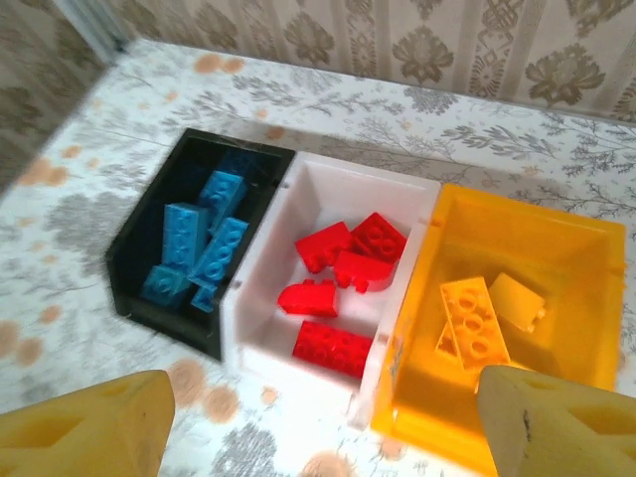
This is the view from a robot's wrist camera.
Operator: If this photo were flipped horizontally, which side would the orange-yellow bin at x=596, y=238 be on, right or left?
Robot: left
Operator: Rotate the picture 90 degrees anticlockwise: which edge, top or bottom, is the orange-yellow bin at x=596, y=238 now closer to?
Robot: top
